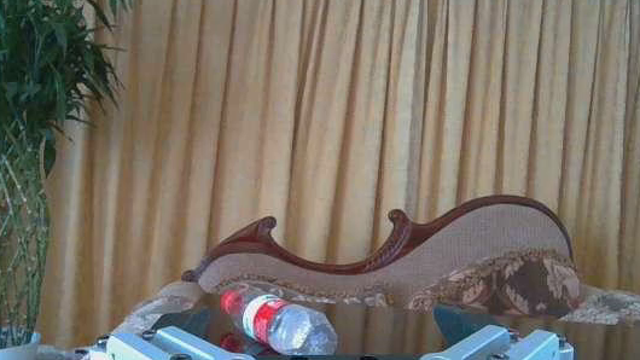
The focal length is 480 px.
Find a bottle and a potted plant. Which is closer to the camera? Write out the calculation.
Bottle: pixel (295, 330), depth: about 55.3 cm
Potted plant: pixel (19, 59), depth: about 172.9 cm
Depths: 55.3 < 172.9
Closer: bottle
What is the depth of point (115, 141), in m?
2.500
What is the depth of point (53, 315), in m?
2.484
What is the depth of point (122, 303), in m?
2.509
